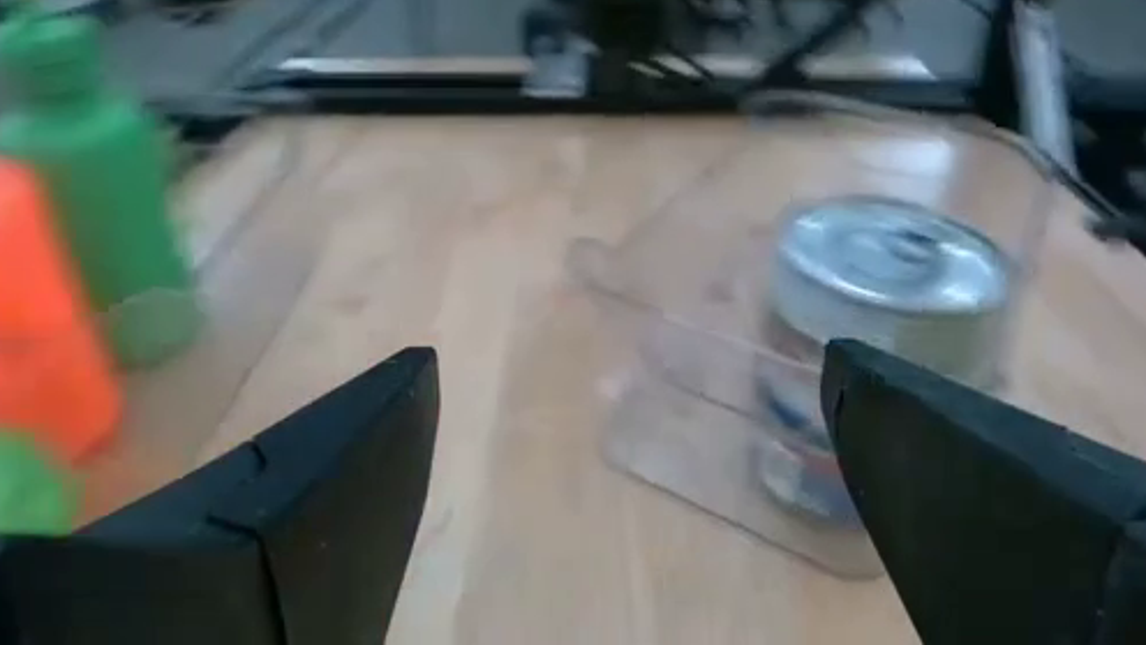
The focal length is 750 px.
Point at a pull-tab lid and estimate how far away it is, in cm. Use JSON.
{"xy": [883, 250], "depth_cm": 29.0}
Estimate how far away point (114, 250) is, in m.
0.374
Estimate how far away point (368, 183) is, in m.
0.621
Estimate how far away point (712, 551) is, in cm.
31.4
